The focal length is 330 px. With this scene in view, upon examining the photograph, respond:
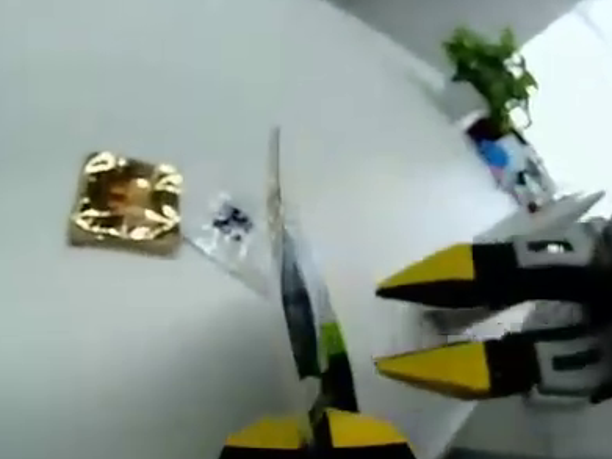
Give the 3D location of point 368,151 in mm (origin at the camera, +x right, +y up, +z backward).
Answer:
(74, 94, -382)

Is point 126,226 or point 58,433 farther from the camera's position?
point 126,226

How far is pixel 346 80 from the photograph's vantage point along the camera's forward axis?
1.639 ft

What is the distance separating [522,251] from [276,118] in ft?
0.795

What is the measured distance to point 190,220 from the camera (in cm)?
18.6

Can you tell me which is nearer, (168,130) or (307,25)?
(168,130)

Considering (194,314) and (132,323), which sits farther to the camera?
(194,314)

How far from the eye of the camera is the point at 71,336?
11.3 cm

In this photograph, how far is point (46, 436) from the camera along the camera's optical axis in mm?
82

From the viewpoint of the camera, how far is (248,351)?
6.34 inches

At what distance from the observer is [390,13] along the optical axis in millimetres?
2167

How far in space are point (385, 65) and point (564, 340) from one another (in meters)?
0.859

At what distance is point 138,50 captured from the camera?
0.810 ft

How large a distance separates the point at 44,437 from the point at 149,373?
59mm

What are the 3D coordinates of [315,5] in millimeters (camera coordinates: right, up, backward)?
(28, 667, -822)

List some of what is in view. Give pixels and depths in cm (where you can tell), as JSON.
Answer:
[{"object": "pouch", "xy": [296, 276]}, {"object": "gold foil packet", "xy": [127, 202], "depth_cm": 16.6}, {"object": "potted plant", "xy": [492, 72], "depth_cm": 79.8}, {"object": "small clear sachet", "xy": [230, 218]}]

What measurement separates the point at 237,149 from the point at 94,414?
0.659 feet

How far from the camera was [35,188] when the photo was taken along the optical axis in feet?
0.442
